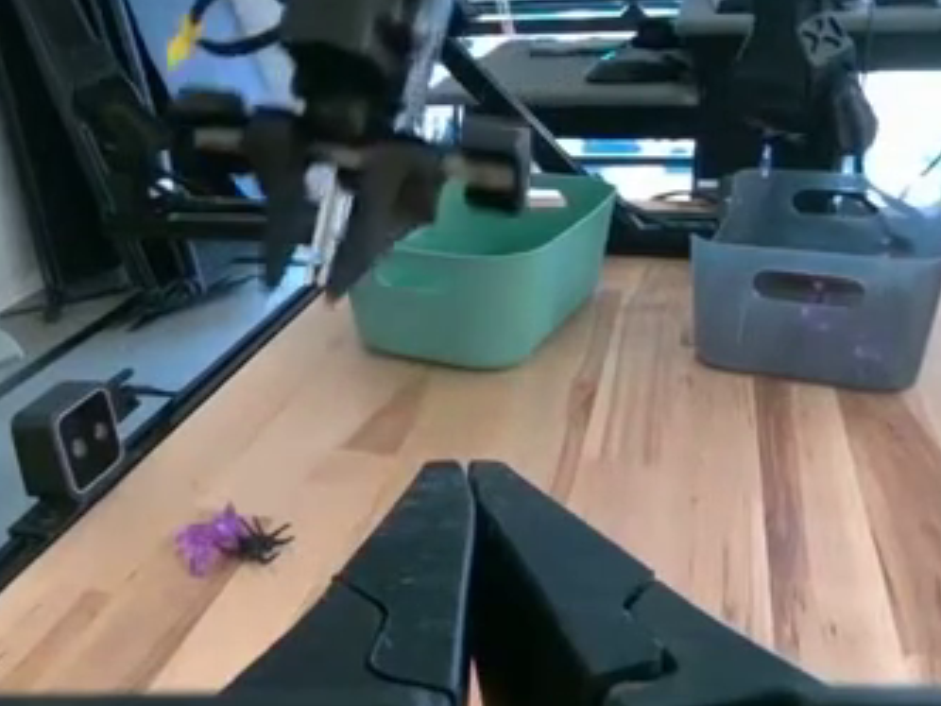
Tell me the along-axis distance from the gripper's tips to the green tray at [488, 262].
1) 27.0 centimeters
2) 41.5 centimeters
2)
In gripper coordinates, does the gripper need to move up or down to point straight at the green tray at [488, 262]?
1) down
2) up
1)
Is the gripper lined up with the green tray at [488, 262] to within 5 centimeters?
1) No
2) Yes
1)
